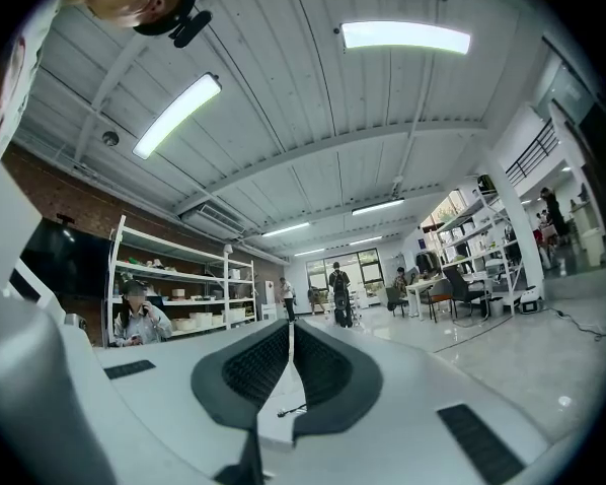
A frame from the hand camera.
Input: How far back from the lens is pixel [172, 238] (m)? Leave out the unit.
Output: 2.457
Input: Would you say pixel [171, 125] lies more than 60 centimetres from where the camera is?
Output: yes
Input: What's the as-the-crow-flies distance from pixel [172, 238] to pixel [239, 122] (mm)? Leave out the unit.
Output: 2504
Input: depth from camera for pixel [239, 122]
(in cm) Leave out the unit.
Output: 148.4
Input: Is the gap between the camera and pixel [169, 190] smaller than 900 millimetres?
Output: no
